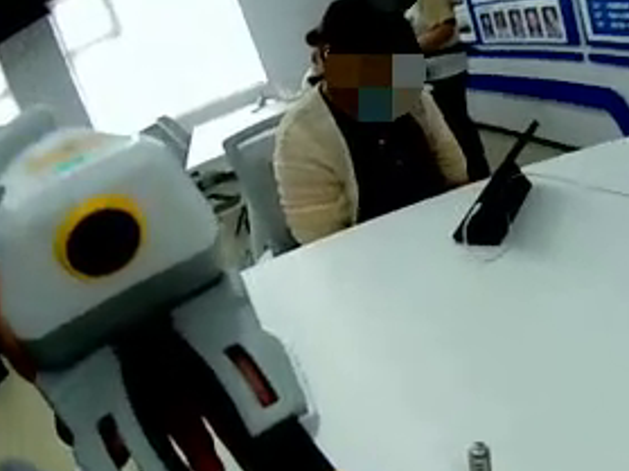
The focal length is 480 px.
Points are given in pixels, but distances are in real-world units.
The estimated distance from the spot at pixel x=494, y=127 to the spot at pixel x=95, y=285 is 4.01 meters.
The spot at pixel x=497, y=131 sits 3.71 meters from the camera.
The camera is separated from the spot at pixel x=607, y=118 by 2.43 meters.
